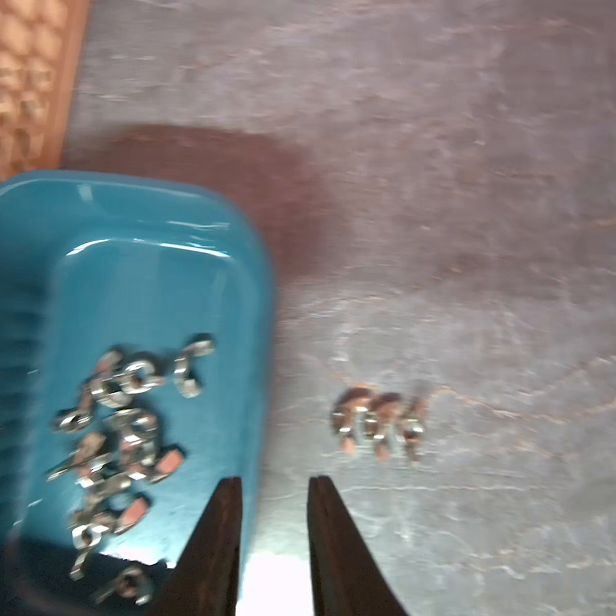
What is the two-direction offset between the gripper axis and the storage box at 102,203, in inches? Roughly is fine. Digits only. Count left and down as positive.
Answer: 4, -2
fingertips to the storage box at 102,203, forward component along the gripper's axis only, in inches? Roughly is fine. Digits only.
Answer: 5
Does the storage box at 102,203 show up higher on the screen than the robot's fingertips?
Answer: Yes
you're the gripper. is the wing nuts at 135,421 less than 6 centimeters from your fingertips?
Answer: No
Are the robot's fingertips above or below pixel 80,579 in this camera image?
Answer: Above
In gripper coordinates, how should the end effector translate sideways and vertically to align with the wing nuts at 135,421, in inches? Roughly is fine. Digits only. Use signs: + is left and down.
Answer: 3, 3
